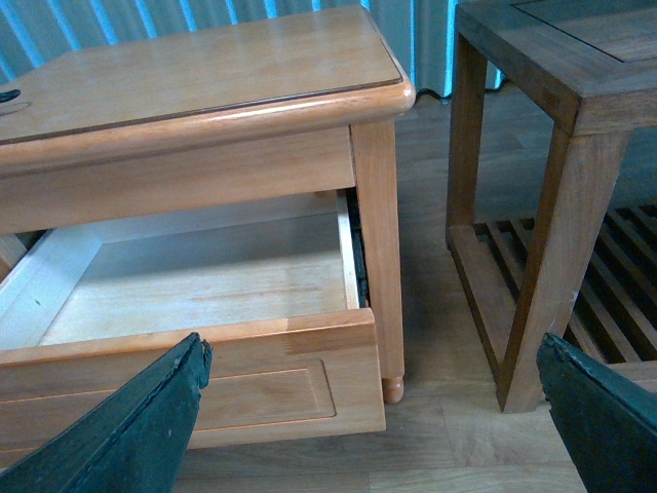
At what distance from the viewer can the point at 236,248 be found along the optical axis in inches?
20.09

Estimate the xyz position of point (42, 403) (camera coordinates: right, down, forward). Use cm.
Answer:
(-21.5, 11.4, 30.3)

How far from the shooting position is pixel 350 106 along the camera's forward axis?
31.7 centimetres

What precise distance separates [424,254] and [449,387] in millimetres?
320

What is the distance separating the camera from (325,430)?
1.118 feet

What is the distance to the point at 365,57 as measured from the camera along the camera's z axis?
37.7cm

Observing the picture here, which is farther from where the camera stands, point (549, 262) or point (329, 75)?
point (549, 262)

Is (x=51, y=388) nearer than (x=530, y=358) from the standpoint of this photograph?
Yes

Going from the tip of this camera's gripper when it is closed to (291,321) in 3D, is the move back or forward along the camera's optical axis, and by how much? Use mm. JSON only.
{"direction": "forward", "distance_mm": 166}

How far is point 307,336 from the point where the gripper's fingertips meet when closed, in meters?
0.168

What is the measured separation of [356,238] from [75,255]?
0.351 metres

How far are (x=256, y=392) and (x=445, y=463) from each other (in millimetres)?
387

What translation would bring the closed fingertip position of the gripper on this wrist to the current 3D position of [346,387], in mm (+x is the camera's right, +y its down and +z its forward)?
(5, 78, 202)

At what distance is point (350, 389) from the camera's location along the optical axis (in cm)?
30.4

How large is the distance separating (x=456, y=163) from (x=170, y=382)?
0.756m

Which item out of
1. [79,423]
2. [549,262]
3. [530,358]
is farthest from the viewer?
[530,358]

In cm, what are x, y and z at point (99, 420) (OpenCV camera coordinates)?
(-3.9, 2.8, 6.8)

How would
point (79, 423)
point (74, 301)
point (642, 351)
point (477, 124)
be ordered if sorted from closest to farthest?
point (79, 423) → point (74, 301) → point (642, 351) → point (477, 124)

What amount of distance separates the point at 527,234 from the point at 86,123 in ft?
2.501

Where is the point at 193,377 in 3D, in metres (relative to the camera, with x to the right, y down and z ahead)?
(-0.030, 0.028, 0.091)

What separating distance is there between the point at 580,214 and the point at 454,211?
18.10 inches

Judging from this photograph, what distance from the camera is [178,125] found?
1.064 ft

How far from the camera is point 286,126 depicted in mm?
327

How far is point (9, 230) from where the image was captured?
0.397 meters

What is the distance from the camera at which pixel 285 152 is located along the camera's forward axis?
0.350 meters

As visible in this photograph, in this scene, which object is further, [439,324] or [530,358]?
[439,324]

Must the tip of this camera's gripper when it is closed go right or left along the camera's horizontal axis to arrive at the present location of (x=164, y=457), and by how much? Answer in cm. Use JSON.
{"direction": "left", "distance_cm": 4.0}
